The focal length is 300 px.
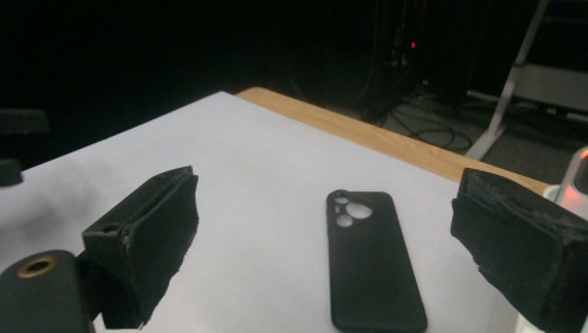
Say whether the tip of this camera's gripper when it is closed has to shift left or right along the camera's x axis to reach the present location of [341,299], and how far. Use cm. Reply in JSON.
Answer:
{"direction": "right", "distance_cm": 3.3}

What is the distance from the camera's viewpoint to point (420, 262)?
0.294m

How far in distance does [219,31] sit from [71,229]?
121.9cm

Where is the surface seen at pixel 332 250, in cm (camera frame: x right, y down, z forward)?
(3.8, 8.4, 29.9)

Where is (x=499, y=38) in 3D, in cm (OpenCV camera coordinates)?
(114.4, -70.7, 165.6)

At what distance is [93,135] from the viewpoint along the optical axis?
1066 mm

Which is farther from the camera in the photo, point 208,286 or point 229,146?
point 229,146

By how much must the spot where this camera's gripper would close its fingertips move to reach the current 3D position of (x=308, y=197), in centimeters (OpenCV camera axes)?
(1.0, 3.3, 26.3)

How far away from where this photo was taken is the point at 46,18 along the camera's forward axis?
851 millimetres

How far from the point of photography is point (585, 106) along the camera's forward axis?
127.2 centimetres

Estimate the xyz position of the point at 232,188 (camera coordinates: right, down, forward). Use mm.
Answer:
(-80, 29, 398)

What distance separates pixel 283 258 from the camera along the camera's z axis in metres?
0.306

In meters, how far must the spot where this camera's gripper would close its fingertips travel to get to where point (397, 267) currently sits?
0.209

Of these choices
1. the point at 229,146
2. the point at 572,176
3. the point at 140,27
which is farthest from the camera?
the point at 140,27

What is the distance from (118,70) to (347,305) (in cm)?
113.8

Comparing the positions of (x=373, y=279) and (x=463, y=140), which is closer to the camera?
(x=373, y=279)

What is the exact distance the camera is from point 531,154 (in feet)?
4.779

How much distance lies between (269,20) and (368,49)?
1.635 feet

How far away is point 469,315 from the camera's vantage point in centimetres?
25.0

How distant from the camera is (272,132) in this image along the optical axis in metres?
0.508

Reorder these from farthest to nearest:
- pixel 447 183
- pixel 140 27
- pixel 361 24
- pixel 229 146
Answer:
1. pixel 361 24
2. pixel 140 27
3. pixel 229 146
4. pixel 447 183

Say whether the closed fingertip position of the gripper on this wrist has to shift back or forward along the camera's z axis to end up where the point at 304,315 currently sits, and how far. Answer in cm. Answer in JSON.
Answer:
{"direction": "forward", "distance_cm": 14.6}

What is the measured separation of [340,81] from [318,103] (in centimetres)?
16.7

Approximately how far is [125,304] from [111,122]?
123.7cm

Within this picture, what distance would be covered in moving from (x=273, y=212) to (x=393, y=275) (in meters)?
0.149

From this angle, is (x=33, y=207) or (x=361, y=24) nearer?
(x=33, y=207)

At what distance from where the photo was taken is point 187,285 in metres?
0.287
